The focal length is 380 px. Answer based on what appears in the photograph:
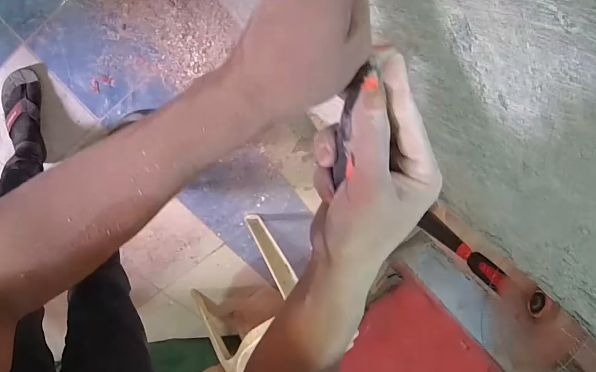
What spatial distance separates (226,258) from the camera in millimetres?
1305

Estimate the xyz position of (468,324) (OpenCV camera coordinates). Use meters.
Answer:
(0.678, 0.524, 1.279)

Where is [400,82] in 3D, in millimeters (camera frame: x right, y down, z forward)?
(71, -66, 241)

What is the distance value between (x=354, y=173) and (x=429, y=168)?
0.056 meters

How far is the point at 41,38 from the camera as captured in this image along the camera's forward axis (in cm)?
73.5

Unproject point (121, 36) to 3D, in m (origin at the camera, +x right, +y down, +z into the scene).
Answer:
(-0.435, -0.380, 0.828)

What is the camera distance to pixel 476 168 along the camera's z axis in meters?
0.451

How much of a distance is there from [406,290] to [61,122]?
65.08 inches

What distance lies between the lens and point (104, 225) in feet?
0.656

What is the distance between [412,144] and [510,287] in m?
0.992

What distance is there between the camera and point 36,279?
0.182 meters

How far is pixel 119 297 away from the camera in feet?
1.778

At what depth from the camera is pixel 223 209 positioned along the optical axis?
1212 mm

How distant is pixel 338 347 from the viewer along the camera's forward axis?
11.60 inches

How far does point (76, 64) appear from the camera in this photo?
807 millimetres
